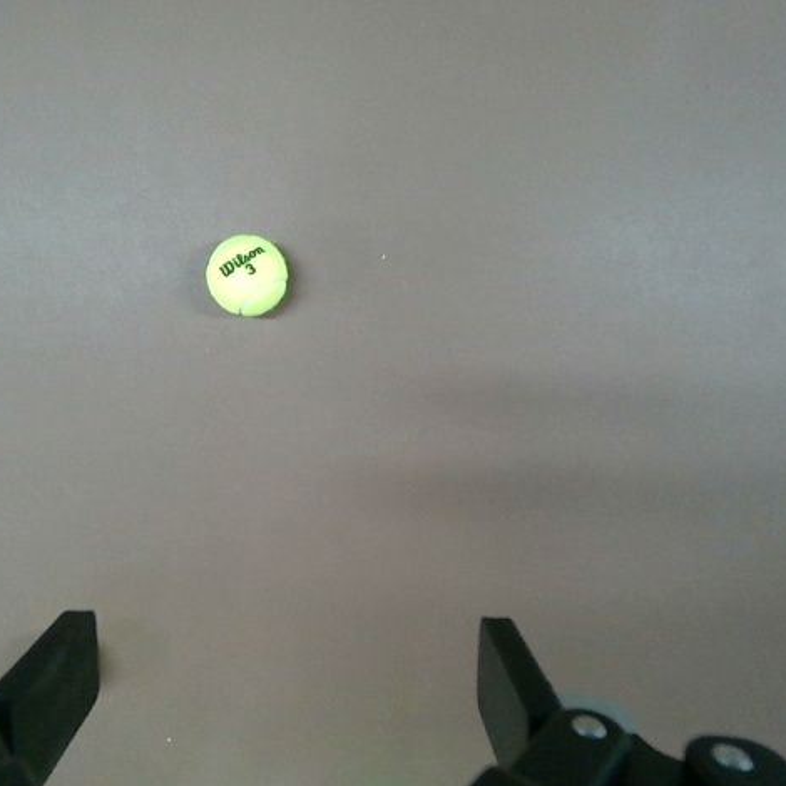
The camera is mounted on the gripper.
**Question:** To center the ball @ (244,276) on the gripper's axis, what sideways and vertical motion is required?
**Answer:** Left 0.060 m, up 0.138 m

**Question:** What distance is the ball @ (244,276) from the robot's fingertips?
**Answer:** About 0.412 m

